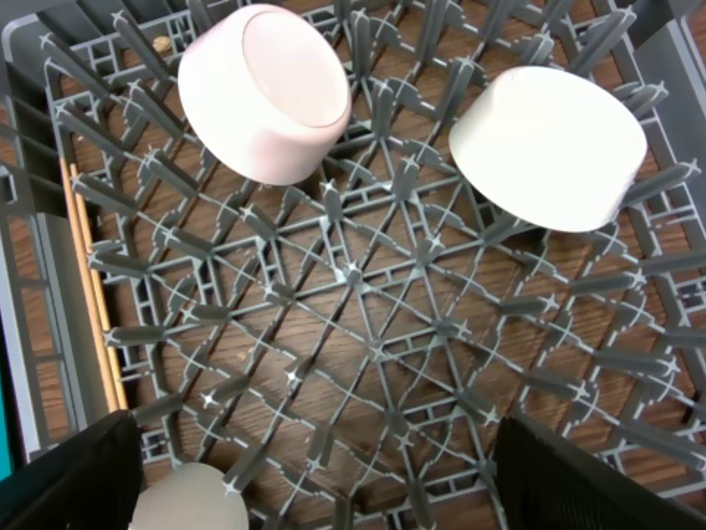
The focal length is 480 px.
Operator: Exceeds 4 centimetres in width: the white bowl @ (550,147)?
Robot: Yes.
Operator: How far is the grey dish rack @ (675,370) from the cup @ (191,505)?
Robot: Approx. 29.1 centimetres.
